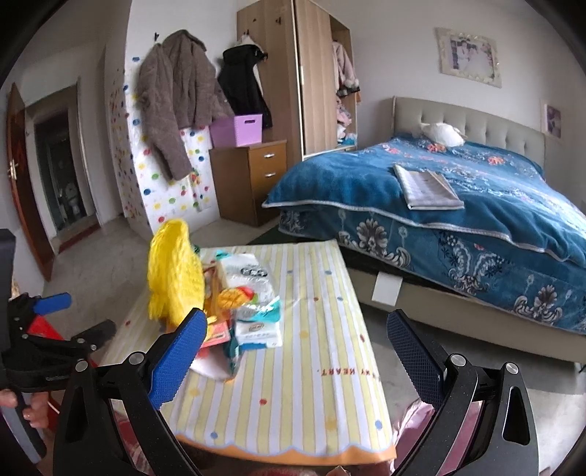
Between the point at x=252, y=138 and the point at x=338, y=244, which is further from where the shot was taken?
The point at x=252, y=138
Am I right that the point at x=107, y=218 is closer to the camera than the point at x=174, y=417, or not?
No
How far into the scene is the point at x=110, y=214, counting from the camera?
7.2 feet
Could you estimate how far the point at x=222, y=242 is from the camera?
4.8 feet
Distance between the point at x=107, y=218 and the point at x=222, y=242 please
6.9 feet
